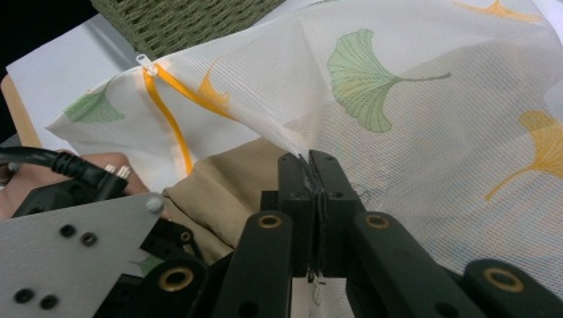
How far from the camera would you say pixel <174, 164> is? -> 26.4cm
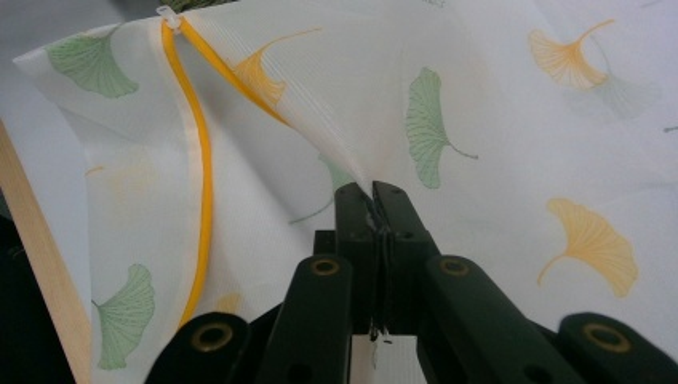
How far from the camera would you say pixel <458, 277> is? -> 6.8cm
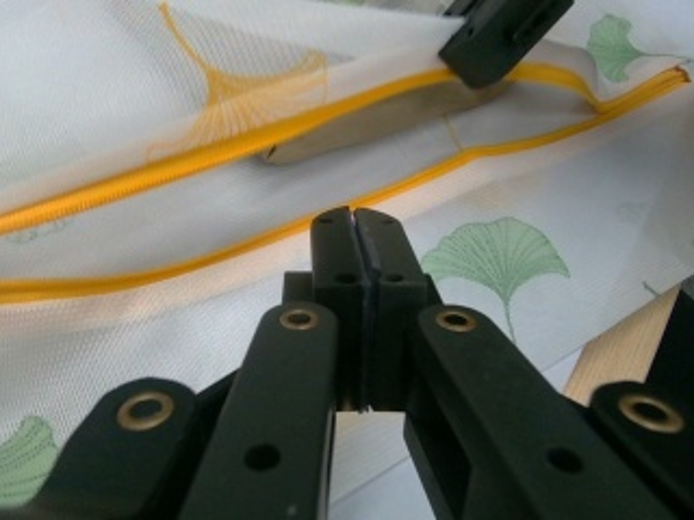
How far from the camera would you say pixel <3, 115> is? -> 16.3cm
